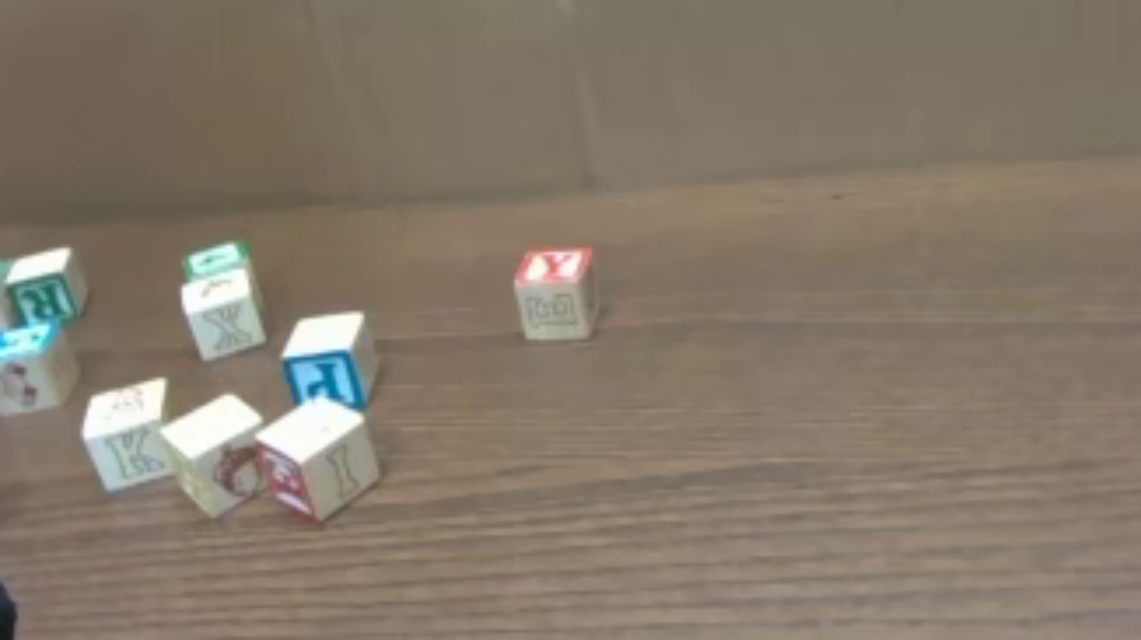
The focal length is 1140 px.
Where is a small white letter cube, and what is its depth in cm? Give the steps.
Location: (211, 438)
Edge pixels: (198, 411), (245, 497)
Apparent size = √((245 - 198)² + (497 - 411)²) = 98 px
True size ≈ 3.7 cm
Distance = focal length × true size / apparent size = 1140 × 3.7 / 98 = 43.0 cm
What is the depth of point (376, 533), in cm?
40.8
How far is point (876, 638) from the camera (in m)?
0.33
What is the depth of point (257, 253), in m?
0.65
